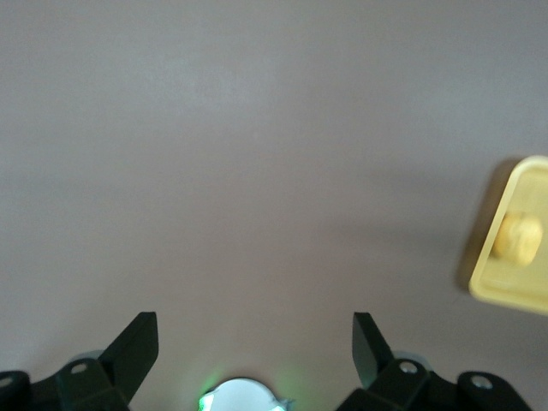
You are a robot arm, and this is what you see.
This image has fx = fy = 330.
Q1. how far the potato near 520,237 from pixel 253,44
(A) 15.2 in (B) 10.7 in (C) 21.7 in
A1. C

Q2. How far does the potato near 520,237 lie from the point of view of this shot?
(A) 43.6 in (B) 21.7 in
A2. B

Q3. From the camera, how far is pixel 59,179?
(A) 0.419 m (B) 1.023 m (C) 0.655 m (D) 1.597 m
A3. C

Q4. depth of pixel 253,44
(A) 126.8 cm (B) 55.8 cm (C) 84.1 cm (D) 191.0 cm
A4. B

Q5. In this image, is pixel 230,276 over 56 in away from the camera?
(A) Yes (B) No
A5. B

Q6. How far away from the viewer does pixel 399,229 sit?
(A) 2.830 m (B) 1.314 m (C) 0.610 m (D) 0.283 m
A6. C

